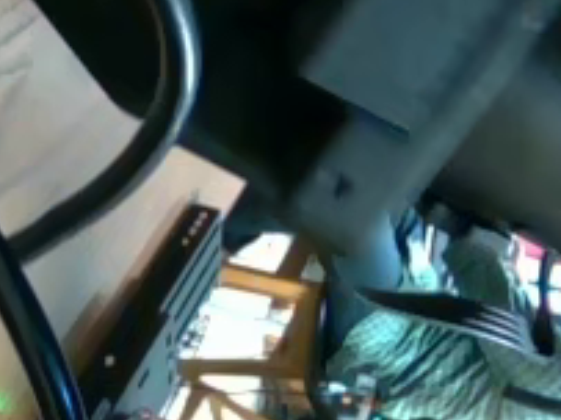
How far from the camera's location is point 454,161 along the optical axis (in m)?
0.142

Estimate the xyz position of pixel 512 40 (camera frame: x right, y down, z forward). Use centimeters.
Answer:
(2.6, -2.0, 11.3)

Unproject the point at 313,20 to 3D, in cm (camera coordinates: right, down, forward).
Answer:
(0.3, -2.2, 10.8)

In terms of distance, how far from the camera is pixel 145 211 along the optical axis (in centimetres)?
54.0

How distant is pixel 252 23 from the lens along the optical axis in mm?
115

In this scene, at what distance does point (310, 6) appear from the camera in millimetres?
110

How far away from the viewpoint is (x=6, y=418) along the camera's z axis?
0.427 metres

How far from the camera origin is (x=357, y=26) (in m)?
0.106

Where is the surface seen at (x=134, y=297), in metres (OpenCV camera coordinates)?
(-0.092, 0.054, 0.555)

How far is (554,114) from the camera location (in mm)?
134

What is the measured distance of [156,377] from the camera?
546 mm

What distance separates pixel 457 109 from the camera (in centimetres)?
11.6
